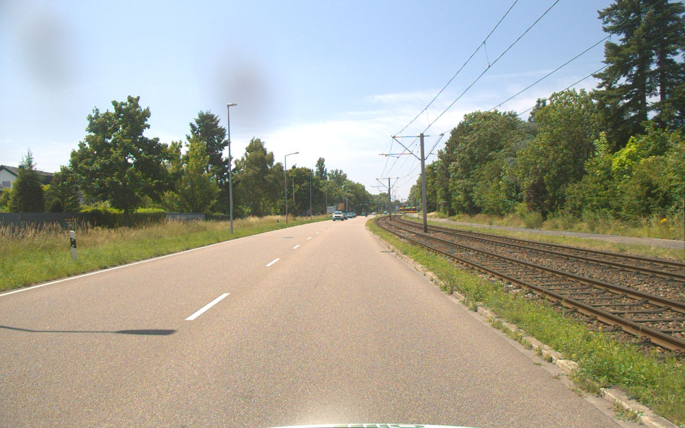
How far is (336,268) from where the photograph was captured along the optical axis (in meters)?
17.2

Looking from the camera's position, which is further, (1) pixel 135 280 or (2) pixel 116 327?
(1) pixel 135 280

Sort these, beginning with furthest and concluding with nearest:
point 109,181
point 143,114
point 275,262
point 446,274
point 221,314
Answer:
1. point 143,114
2. point 109,181
3. point 275,262
4. point 446,274
5. point 221,314

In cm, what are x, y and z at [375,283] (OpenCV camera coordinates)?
(64, 162, 1344)

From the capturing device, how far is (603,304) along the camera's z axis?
992 cm

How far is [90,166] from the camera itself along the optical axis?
3991cm

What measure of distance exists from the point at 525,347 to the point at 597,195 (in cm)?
3446

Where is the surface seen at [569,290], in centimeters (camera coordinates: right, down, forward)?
(460, 157, 1195)

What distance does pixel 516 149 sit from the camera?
60.4 metres

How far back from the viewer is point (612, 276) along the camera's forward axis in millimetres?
13387

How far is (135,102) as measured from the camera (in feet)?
144

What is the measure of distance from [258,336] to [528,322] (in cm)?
354

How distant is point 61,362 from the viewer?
5.97 m

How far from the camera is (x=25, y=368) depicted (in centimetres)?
579

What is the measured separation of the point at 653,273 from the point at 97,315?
12.0 metres

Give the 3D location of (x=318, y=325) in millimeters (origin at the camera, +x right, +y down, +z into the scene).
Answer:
(-420, 1554, 8136)

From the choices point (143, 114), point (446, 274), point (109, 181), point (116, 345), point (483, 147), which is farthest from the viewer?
point (483, 147)

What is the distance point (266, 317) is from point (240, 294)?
8.54ft

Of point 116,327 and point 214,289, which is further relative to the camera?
point 214,289

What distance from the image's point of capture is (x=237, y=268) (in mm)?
16817

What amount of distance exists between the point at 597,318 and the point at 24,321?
333 inches

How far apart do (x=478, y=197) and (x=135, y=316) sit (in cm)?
6700
